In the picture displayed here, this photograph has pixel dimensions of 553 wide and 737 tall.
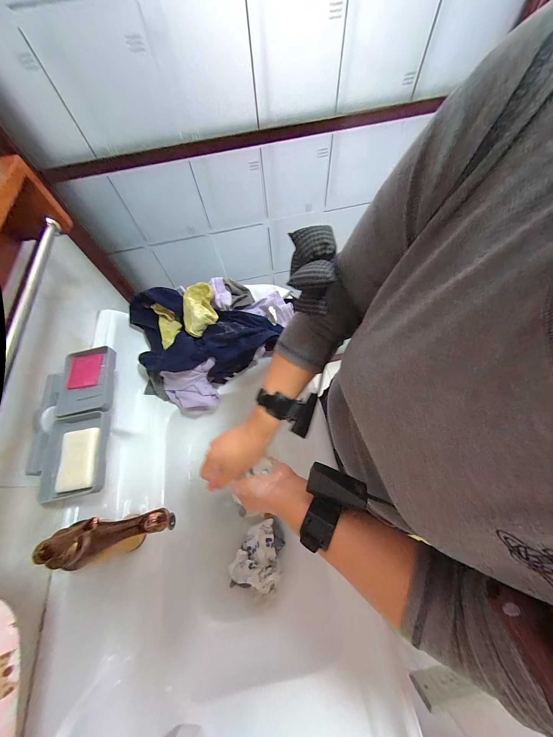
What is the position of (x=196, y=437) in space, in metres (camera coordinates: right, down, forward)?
(-0.206, 0.179, 0.625)

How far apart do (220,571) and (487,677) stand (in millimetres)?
477

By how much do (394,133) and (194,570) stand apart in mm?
1046

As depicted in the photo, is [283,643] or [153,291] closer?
[283,643]

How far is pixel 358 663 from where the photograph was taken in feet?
1.288

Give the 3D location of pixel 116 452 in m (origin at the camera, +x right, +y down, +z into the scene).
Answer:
(-0.343, 0.179, 0.519)

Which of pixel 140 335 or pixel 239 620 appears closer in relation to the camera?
pixel 239 620

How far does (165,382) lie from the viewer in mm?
580

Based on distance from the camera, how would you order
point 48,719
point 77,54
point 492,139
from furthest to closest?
1. point 77,54
2. point 48,719
3. point 492,139

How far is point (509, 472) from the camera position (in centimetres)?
14.6

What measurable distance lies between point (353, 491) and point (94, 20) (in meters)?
0.771

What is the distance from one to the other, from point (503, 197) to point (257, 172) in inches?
22.74

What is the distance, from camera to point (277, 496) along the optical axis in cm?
30.9

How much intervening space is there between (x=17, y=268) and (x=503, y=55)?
621mm

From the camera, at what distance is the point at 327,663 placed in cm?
40.1

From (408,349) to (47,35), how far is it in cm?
75.9

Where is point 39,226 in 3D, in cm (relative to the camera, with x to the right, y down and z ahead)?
(-40.3, -24.1, 41.1)

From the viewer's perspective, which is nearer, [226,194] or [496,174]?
[496,174]

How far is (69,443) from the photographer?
15.24 inches

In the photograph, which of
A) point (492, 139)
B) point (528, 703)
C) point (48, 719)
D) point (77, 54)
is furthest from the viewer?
point (77, 54)

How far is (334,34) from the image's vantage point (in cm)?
47.0

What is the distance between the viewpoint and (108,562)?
445 millimetres

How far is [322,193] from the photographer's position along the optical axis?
63.1 centimetres
